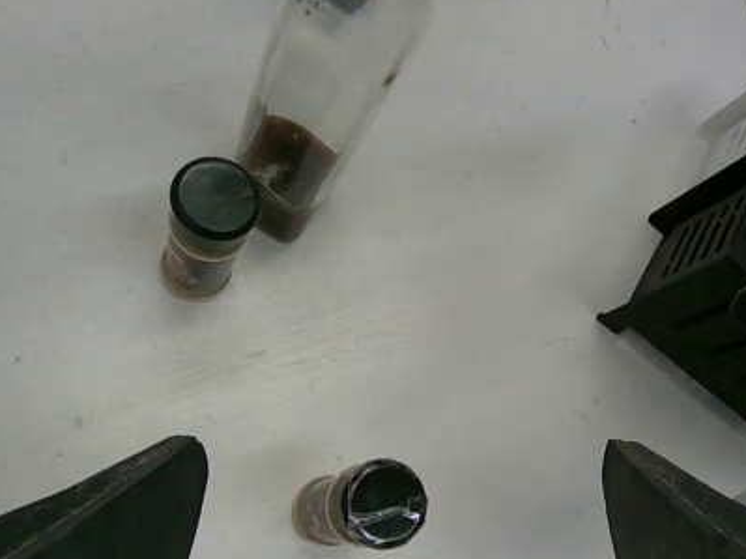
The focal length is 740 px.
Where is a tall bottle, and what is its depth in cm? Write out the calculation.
Pixel: (356, 8)
Edge pixels: (273, 26), (385, 92)
Size in the image = sqrt((385 - 273)^2 + (92 - 26)^2) = 130 px
Physical size: about 5.1 cm
Distance from the camera = focal length * physical size / size in the image = 740 * 5.1 / 130 = 29.0 cm
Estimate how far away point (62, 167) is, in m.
0.411
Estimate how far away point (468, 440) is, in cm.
47.1
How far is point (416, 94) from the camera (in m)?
0.510
